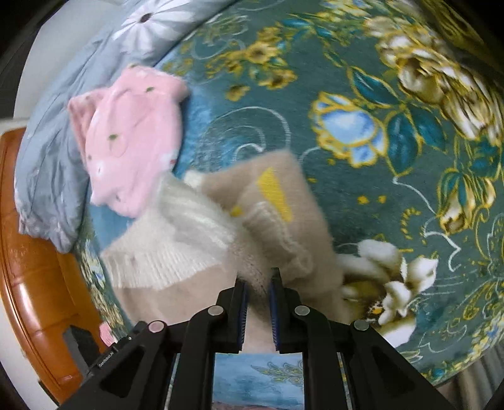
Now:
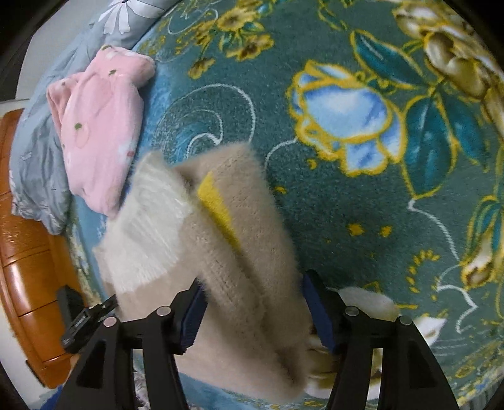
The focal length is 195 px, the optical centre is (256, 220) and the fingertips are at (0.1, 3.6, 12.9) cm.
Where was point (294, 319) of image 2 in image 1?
[331, 271]
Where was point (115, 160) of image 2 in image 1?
[158, 167]
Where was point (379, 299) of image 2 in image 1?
[386, 246]
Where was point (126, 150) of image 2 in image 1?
[169, 158]
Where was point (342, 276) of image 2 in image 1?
[358, 233]
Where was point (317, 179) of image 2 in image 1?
[335, 171]
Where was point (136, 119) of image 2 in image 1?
[179, 131]
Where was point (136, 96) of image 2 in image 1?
[178, 112]
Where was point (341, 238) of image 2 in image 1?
[355, 207]
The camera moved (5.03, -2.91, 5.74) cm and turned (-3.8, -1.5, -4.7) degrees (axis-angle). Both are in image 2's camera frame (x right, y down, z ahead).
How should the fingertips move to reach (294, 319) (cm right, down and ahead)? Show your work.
Same point in image 1: (331, 271)
Lens distortion: too large to triangulate
Depth by eye ≈ 12.2 cm
Right of the camera ≈ 2.7 cm
Down from the camera ≈ 6.9 cm
From the fingertips = (right, down, depth) - fingertips = (2.7, 6.9, 12.2) - (0.1, 3.6, 12.9) = (2.6, 3.3, -0.7) cm
Between the fingers? no
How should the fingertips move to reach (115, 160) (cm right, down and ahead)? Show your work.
Same point in image 1: (158, 167)
Lens distortion: too large to triangulate
Depth by eye ≈ 19.2 cm
Right of the camera ≈ -18.0 cm
Down from the camera ≈ -7.7 cm
From the fingertips = (right, down, depth) - fingertips = (-18.0, -7.7, 19.2) - (0.1, 3.6, 12.9) = (-18.1, -11.3, 6.3) cm
Between the fingers? no
